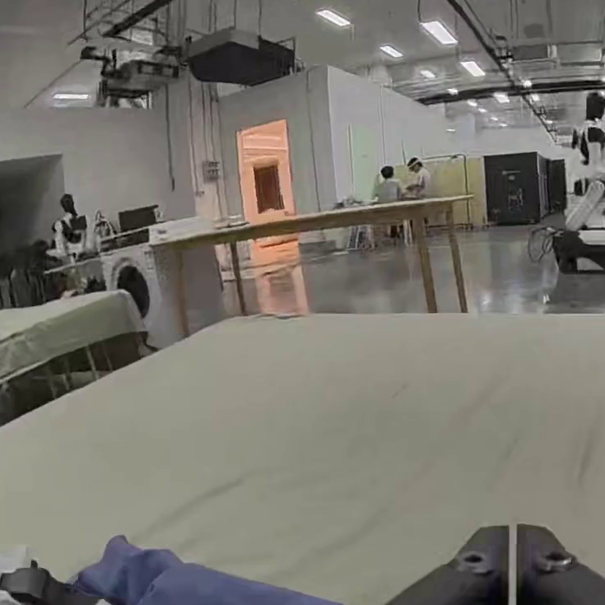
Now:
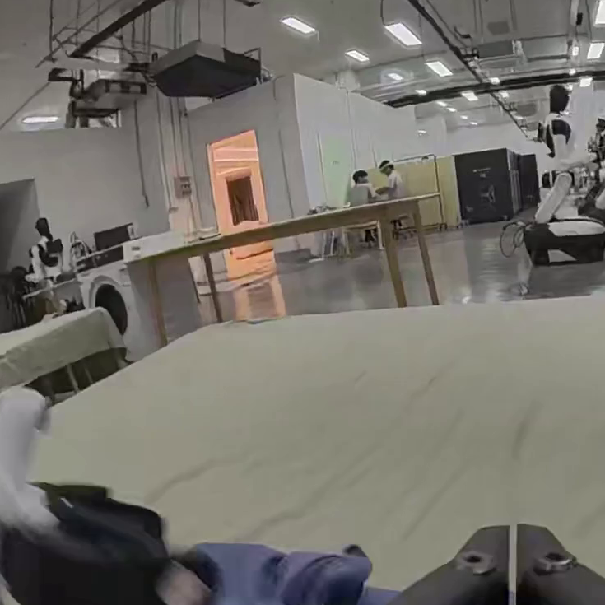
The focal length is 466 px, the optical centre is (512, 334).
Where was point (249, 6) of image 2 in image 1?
out of view
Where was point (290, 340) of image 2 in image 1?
[318, 339]
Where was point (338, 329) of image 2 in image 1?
[373, 331]
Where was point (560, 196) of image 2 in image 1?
[591, 204]
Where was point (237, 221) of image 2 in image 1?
[262, 208]
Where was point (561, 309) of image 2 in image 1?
[602, 327]
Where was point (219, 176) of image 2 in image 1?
[247, 163]
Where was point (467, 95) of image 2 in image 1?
[498, 96]
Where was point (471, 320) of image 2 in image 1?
[507, 333]
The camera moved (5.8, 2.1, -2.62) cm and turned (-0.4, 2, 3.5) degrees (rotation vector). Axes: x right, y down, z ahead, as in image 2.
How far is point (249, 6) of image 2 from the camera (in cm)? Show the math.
Same point in image 1: out of view, so can't triangulate
Estimated depth ≈ 629.1 cm
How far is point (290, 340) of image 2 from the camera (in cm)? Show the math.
Same point in image 1: (318, 339)
Lens distortion: too large to triangulate
Estimated depth ≈ 108.0 cm
